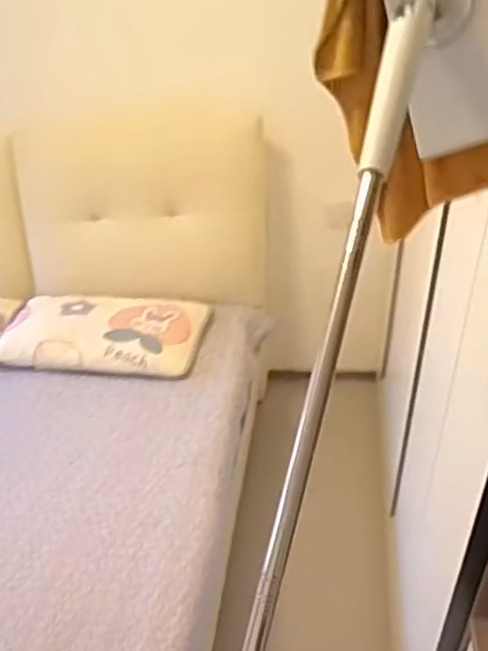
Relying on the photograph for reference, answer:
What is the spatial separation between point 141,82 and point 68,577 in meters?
1.686

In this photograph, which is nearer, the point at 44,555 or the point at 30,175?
the point at 44,555

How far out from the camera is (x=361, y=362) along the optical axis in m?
2.568

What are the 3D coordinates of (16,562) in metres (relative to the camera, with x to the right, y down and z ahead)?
(-0.558, 0.575, 1.415)

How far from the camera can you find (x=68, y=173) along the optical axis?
2.394 m

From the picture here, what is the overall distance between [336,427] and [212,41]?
57.07 inches

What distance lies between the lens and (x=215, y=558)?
1433 millimetres

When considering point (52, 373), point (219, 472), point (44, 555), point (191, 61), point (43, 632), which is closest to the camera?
point (43, 632)

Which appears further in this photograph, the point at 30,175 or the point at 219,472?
the point at 30,175

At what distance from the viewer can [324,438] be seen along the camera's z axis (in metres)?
2.740

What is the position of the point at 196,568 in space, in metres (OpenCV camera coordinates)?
(-0.105, 0.557, 1.370)

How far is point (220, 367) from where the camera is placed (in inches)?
83.77

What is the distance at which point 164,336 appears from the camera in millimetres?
2149

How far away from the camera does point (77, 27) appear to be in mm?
2352

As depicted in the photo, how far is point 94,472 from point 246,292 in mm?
1126

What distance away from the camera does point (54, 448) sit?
1.800 meters

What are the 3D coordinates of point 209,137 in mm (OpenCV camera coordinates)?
(-141, -604, 2439)

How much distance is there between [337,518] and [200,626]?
161.4cm

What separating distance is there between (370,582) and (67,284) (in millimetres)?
1803

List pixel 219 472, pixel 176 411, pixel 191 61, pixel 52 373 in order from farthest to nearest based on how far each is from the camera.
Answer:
pixel 191 61 → pixel 52 373 → pixel 176 411 → pixel 219 472

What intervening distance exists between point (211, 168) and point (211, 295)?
447 mm

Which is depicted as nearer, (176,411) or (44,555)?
(44,555)

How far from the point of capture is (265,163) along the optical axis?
2493mm
